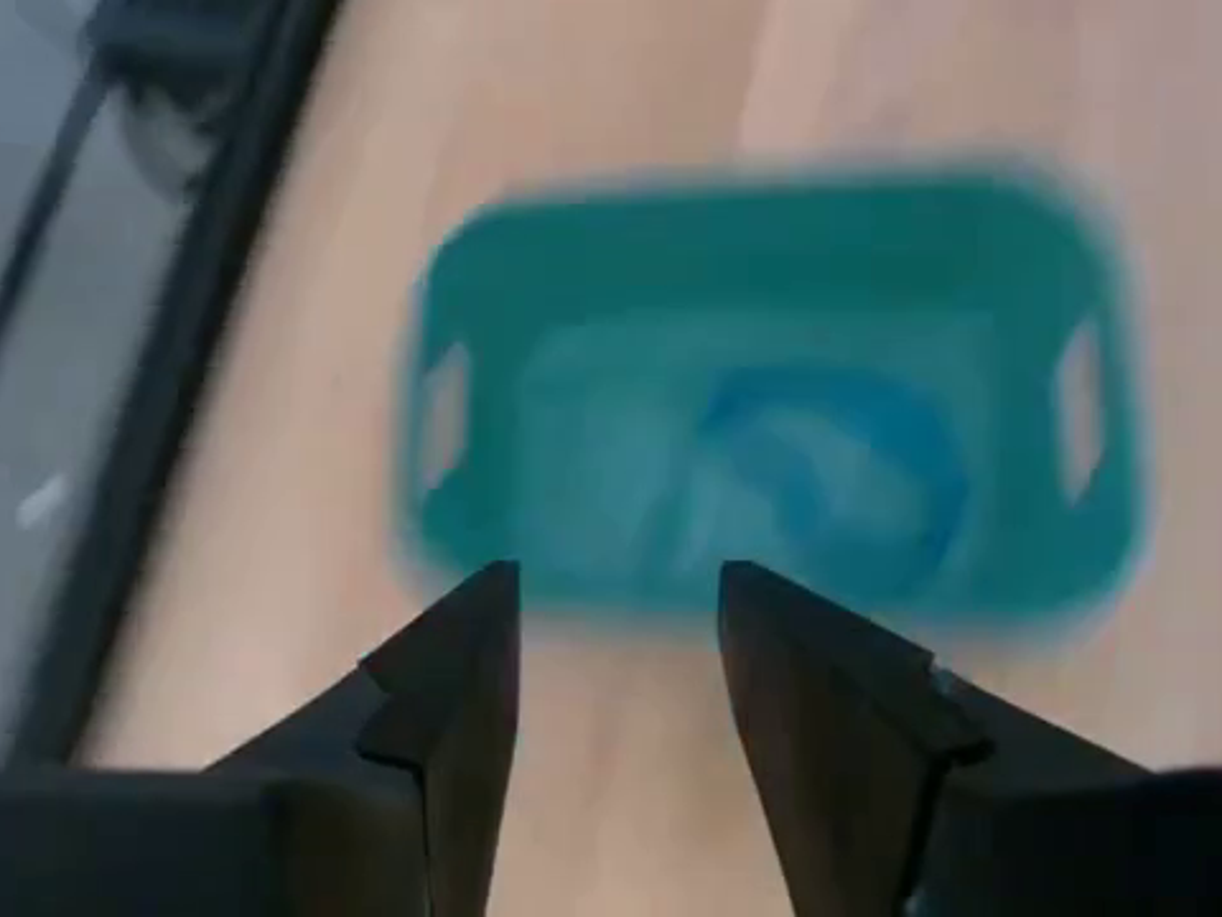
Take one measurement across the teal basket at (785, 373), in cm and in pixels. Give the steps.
Actual size ≈ 15.5 cm
Edges: (408, 381), (1134, 400)
Size in pixels = √((1134 - 408)² + (400 - 381)²) = 726 px
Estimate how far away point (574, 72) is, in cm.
27.8
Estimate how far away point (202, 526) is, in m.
0.269
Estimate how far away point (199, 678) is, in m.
0.256
